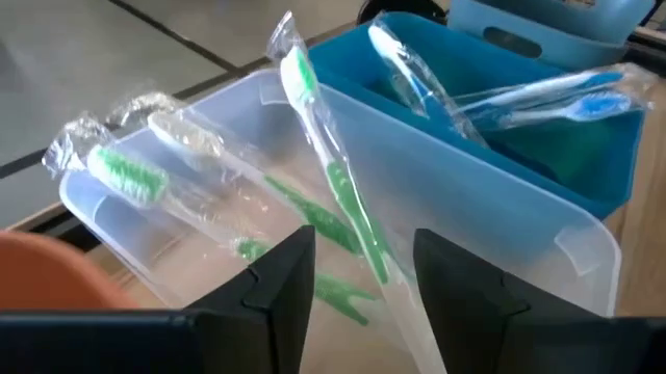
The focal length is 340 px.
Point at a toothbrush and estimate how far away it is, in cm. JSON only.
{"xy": [193, 141], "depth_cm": 14.0}
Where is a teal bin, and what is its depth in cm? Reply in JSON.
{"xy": [574, 160], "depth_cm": 24.1}
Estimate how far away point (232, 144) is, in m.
0.149
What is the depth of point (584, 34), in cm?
38.1
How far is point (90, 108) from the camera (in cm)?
161.2
